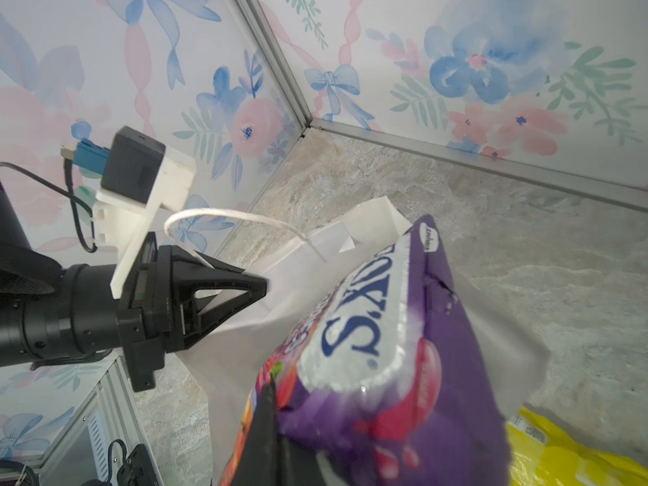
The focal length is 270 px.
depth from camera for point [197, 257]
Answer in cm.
19.5

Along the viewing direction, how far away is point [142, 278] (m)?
0.164

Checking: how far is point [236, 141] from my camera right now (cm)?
60.8

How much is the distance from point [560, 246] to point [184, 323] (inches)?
17.6

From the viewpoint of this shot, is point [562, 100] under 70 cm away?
yes

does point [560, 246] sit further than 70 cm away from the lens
no

